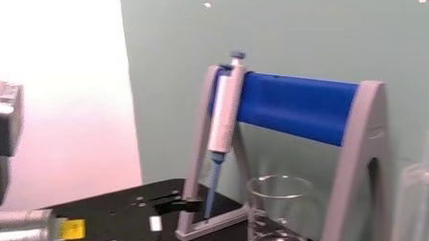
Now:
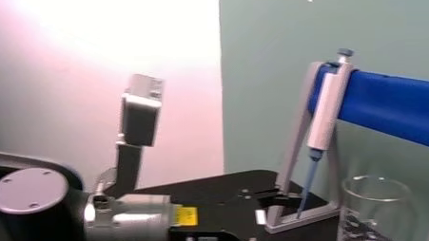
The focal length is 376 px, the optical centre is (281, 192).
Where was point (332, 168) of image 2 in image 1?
[242, 171]
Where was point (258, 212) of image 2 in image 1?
[153, 218]
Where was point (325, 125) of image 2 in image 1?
[224, 128]
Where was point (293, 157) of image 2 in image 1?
[199, 161]
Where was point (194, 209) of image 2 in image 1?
[81, 221]
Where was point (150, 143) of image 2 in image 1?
[12, 154]
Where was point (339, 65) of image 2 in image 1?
[232, 68]
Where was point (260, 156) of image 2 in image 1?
[176, 164]
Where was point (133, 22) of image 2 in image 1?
[24, 29]
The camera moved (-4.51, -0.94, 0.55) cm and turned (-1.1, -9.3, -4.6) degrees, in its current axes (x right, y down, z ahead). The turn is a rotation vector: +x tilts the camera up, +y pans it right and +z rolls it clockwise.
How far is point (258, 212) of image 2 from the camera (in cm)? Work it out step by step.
In image 1: (153, 218)
Lens distortion: small
With the camera's turn undone = (153, 218) rotated by (1.1, 9.3, 4.6) degrees = (217, 202)
Disparity in x = 217 - 258 = -41 px
Pixels from centre = 217 - 281 = -64 px
Depth = (focal length * move right - pixels from centre * move ahead) / disparity = (376 * (-4.51) - (-64) * 0.55) / (-41) = (-1695.76 - (-35.2)) / (-41) = -1660.56 / (-41) = 40.5 cm
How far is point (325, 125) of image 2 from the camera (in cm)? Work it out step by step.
In image 1: (224, 128)
Lens distortion: small
With the camera's turn undone = (224, 128) rotated by (1.1, 9.3, 4.6) degrees = (291, 119)
Disparity in x = 291 - 325 = -34 px
Pixels from centre = 291 - 281 = 10 px
Depth = (focal length * move right - pixels from centre * move ahead) / disparity = (376 * (-4.51) - 10 * 0.55) / (-34) = (-1695.76 - 5.5) / (-34) = -1701.26 / (-34) = 50.0 cm
